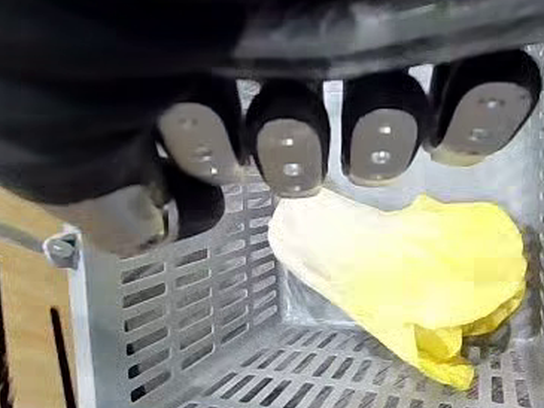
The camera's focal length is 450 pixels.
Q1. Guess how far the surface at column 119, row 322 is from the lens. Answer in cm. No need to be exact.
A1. 28 cm

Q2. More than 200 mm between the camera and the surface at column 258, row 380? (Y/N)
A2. Y

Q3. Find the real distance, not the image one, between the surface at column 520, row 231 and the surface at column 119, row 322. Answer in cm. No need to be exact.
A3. 28 cm

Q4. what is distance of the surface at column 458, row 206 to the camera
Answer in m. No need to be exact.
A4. 0.34 m

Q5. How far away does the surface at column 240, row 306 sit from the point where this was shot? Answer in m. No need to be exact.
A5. 0.37 m

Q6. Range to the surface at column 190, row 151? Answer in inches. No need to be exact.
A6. 4 in

